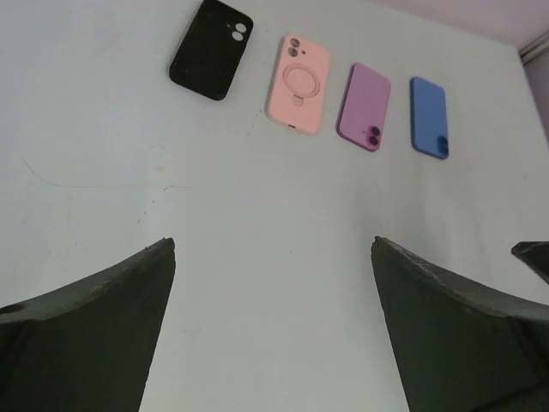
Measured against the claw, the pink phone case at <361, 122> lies right.
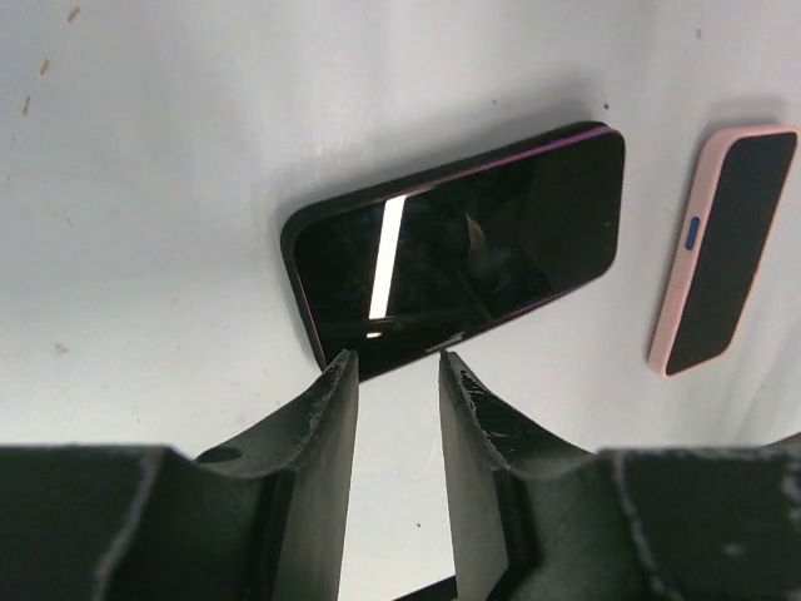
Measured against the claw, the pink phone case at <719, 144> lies right.
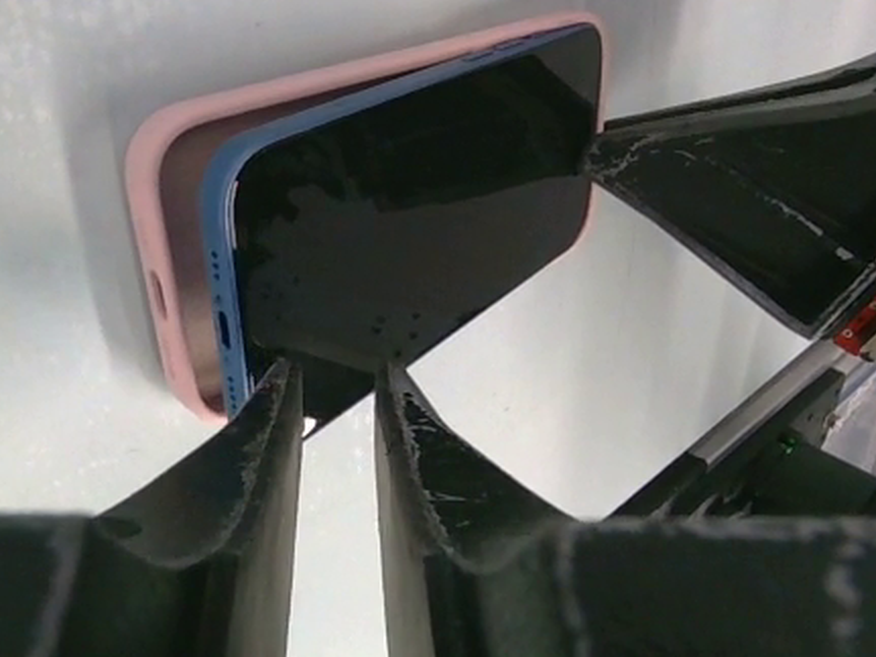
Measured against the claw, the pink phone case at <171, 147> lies left.
